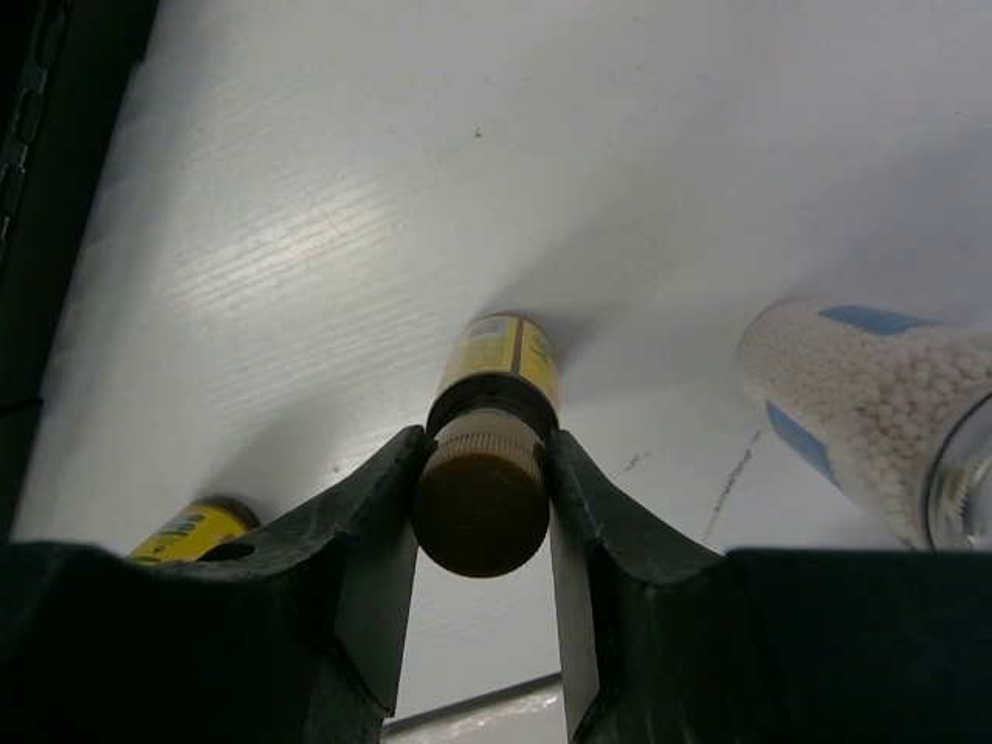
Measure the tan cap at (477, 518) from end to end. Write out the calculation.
Physical span ≈ 3.5 cm
Edges: (456, 573), (517, 419)
Apparent span = √((517 - 456)² + (573 - 419)²) = 166 px
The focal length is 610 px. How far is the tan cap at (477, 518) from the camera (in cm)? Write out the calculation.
Depth = focal length · physical span / apparent span = 610 · 3.5 / 166 = 12.9 cm
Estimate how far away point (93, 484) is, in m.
0.296
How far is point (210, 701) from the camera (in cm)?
5.1
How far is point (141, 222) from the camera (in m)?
0.267
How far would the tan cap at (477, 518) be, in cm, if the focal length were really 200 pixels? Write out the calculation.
Depth = focal length · physical span / apparent span = 200 · 3.5 / 166 = 4.2 cm
